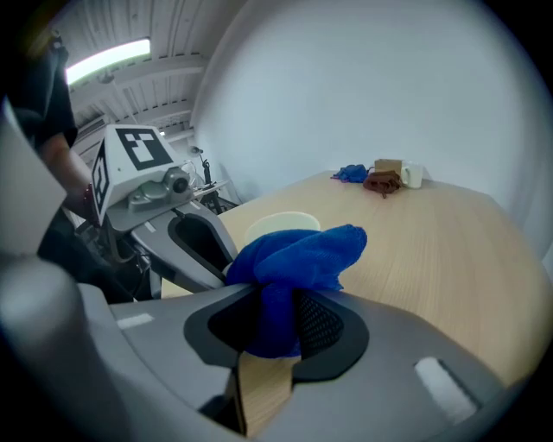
Can you tell me which is farther away, pixel (x=358, y=192) or pixel (x=169, y=168)? Answer: pixel (x=358, y=192)
Can you tell me which is farther away, pixel (x=280, y=128) or the bunched blue cloth @ (x=297, y=255)? Answer: pixel (x=280, y=128)
Can you tell me which is farther away, pixel (x=355, y=174) or pixel (x=318, y=201)? Answer: pixel (x=355, y=174)
Can you tell me which is farther away, pixel (x=397, y=204) or pixel (x=216, y=205)? Answer: pixel (x=216, y=205)
Length of the straight line joining the bunched blue cloth @ (x=297, y=255) and pixel (x=169, y=168)? Roughly is fine. Write numbers in words. Answer: fifteen centimetres
